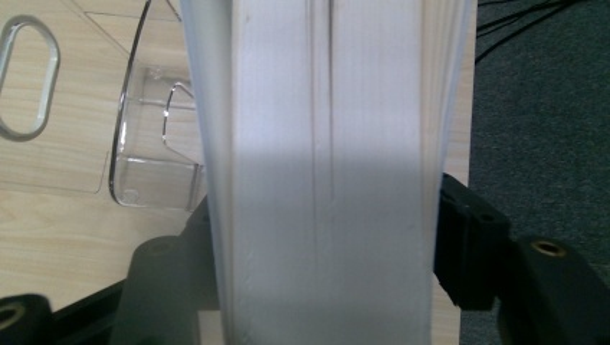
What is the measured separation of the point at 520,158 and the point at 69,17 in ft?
3.530

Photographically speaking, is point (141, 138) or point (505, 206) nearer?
point (141, 138)

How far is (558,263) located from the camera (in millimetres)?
61

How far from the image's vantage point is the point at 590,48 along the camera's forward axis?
959mm

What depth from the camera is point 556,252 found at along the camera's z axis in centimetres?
6.5

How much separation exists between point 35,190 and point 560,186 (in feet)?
3.861

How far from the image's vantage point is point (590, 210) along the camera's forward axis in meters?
0.890

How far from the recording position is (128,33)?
32.6 cm

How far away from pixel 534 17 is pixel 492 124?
0.381 m

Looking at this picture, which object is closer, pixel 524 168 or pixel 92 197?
pixel 92 197

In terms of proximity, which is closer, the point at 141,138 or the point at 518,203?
the point at 141,138

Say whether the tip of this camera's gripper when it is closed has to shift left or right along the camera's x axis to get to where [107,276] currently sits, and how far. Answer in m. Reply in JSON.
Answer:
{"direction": "left", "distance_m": 0.194}

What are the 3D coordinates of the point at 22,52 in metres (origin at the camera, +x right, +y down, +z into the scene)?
(-0.297, -0.126, 0.327)

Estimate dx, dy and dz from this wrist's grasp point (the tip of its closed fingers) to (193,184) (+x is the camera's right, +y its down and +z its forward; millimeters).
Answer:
(-115, 6, 187)

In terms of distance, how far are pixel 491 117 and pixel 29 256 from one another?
107.9cm

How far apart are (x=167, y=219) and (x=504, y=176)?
0.951m

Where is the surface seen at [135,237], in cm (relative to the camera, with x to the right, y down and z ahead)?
(-16.0, 6.3, 29.5)

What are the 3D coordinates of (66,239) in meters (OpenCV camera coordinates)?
(-0.228, 0.065, 0.298)

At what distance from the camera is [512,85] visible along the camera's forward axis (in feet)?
3.124

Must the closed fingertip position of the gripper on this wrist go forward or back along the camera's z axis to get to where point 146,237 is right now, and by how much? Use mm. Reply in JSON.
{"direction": "forward", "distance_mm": 182}

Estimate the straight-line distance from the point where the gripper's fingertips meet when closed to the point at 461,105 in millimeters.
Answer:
248

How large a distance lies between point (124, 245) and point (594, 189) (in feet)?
3.861

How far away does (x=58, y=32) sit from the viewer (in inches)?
12.96

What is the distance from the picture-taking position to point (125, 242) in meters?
0.295

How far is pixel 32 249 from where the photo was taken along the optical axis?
29.8 centimetres
